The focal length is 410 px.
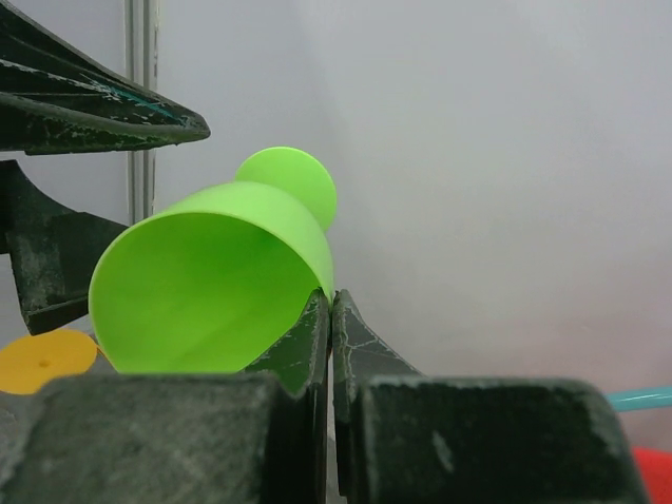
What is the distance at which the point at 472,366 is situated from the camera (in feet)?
1.51

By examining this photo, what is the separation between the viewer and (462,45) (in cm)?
37.6

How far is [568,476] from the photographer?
0.03 metres

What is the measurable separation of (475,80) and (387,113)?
0.09m

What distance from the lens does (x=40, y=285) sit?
0.616 feet

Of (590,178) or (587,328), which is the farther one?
(587,328)

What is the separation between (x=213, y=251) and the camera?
186mm

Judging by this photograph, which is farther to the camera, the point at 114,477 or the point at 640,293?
the point at 640,293

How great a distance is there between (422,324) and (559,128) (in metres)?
0.25

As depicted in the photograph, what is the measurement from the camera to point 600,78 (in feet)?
1.07

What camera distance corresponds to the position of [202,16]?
549 millimetres

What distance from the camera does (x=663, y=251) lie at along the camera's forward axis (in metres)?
0.34

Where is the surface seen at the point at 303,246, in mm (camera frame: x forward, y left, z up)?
(138, 11, 2)

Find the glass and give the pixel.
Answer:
[211,273]

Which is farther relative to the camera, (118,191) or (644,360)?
(118,191)

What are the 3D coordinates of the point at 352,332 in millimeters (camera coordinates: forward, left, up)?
(100, -4, -20)

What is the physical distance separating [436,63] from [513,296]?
242 millimetres

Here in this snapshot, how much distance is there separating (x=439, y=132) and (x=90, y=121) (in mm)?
345
